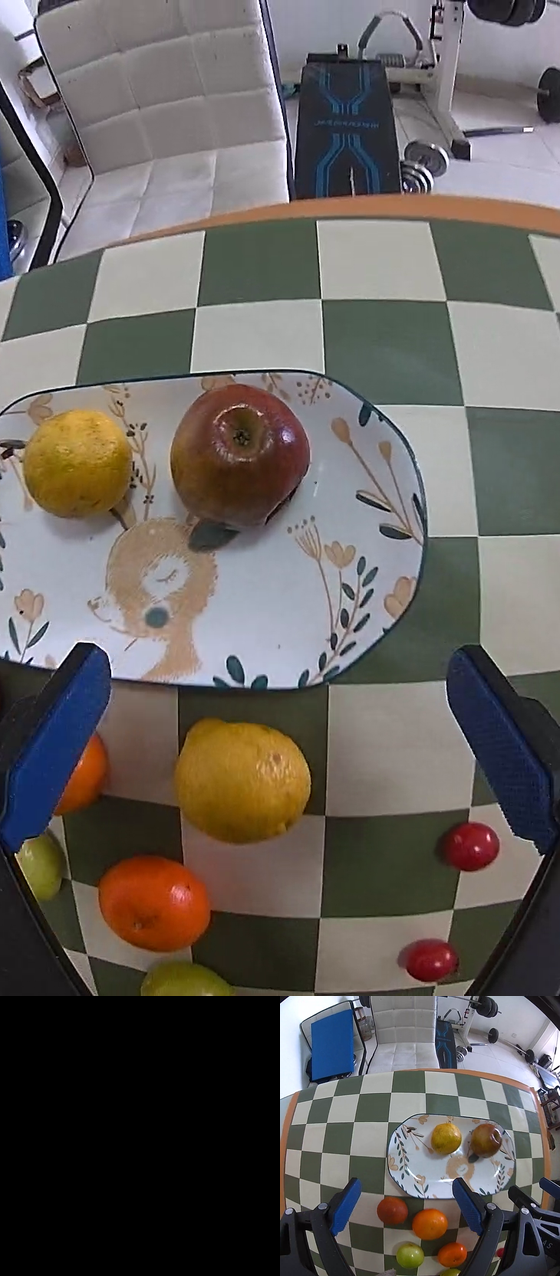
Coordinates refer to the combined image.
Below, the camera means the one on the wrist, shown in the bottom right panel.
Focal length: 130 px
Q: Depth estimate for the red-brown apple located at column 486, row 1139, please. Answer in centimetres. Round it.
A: 20
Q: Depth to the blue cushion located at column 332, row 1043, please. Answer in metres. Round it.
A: 0.52
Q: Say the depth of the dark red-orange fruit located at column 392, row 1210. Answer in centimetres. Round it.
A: 19
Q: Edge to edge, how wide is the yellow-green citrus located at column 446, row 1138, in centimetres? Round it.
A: 6
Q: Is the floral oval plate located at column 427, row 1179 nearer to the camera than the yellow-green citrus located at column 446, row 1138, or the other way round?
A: yellow-green citrus
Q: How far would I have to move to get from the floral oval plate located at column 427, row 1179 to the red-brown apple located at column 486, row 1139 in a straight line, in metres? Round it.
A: 0.13
